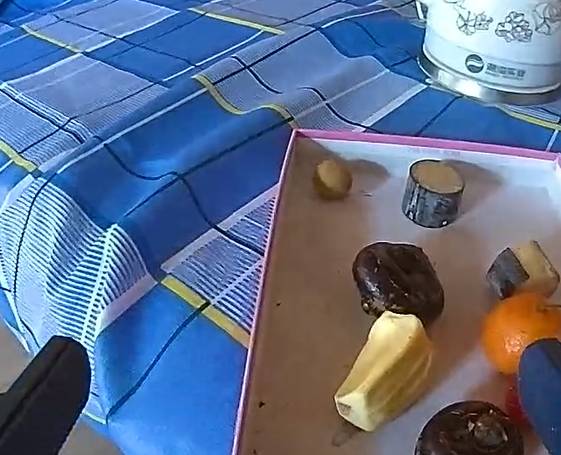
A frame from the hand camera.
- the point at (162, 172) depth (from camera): 12.7 inches
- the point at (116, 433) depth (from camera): 9.0 inches
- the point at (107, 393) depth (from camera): 9.3 inches
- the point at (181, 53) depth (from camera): 19.6 inches
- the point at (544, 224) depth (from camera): 11.8 inches
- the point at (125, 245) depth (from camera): 10.5 inches
